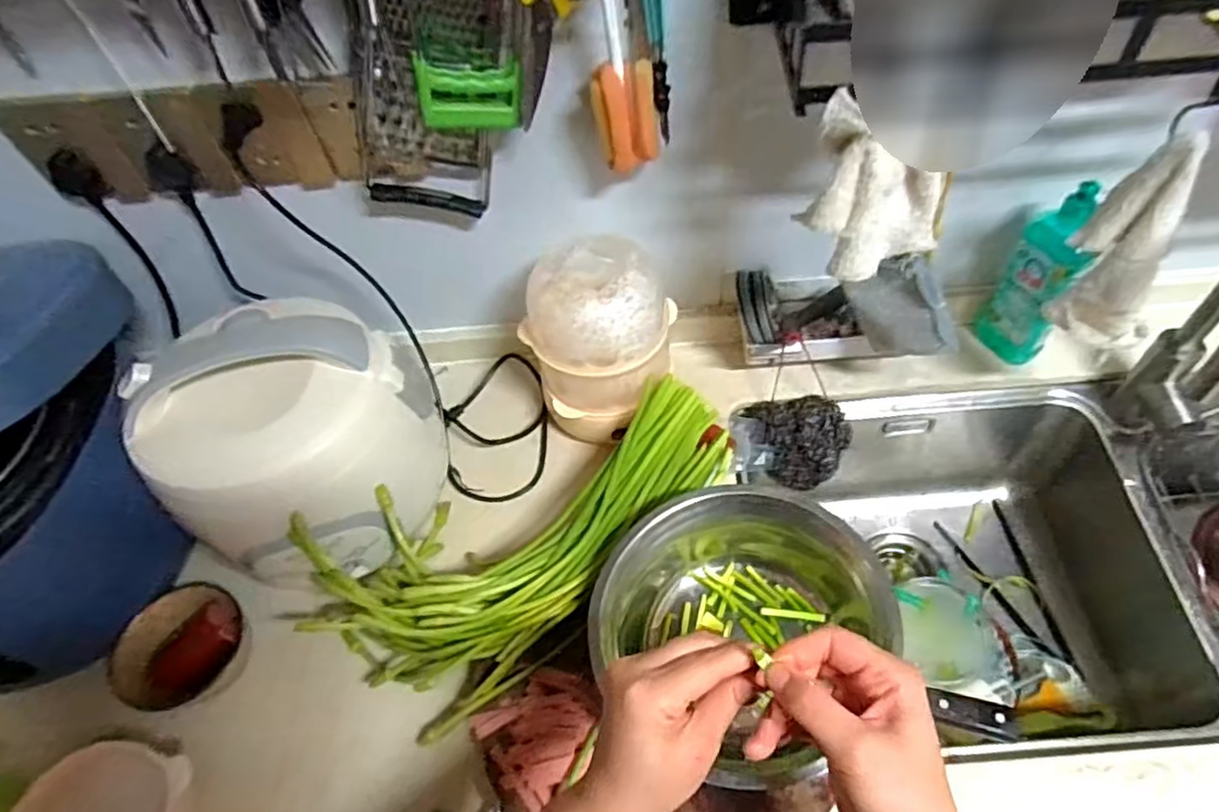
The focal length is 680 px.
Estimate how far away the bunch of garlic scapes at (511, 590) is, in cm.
65.4
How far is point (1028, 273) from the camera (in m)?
0.70
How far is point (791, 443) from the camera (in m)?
0.74
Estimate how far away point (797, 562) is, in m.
0.52
